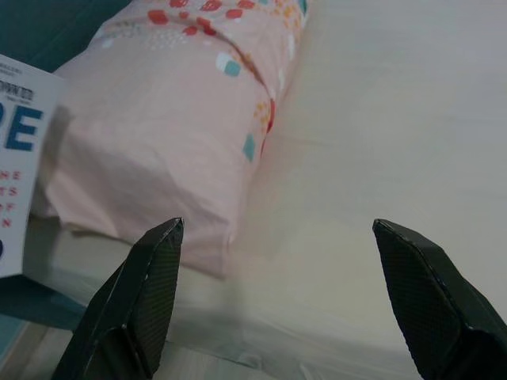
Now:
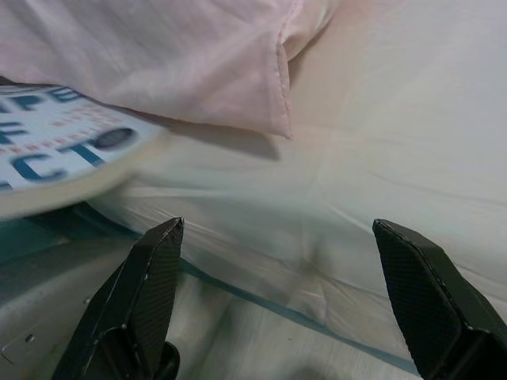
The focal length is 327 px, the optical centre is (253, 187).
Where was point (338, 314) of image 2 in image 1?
[270, 368]
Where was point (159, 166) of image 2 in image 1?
hidden
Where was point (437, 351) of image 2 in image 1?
on the gripper
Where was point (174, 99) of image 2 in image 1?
hidden
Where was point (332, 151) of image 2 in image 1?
[258, 286]
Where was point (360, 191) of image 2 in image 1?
[273, 310]
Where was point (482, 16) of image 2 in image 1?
[330, 201]
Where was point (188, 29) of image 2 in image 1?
hidden
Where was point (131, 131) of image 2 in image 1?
hidden
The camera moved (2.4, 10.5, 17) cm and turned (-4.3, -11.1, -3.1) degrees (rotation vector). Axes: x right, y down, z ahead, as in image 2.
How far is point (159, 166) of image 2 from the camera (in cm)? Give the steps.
Match in image 1: hidden, so can't triangulate
Depth by eye ≈ 24.9 cm
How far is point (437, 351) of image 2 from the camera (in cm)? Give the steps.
Match in image 1: it moves with the camera, so can't triangulate
Depth by eye ≈ 7.4 cm
